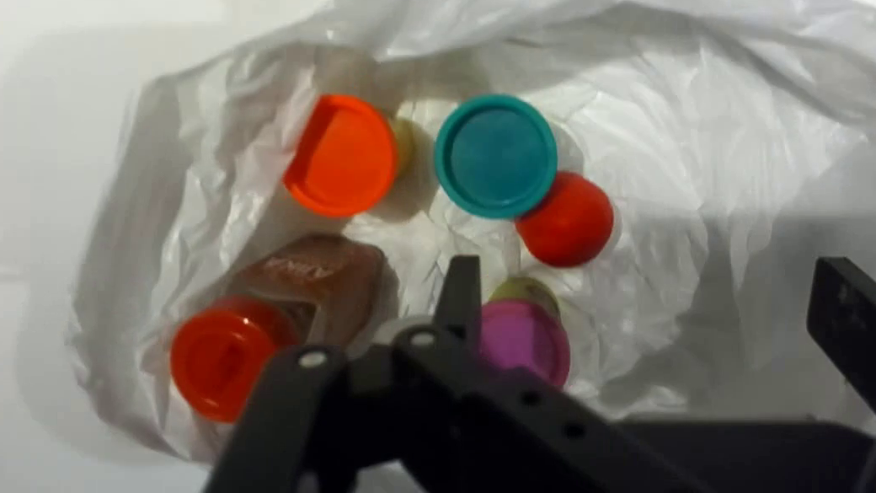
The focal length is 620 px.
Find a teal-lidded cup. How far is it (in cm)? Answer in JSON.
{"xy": [497, 157], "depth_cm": 25.6}
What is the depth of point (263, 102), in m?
0.235
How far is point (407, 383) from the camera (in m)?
0.108
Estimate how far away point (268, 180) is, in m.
0.249
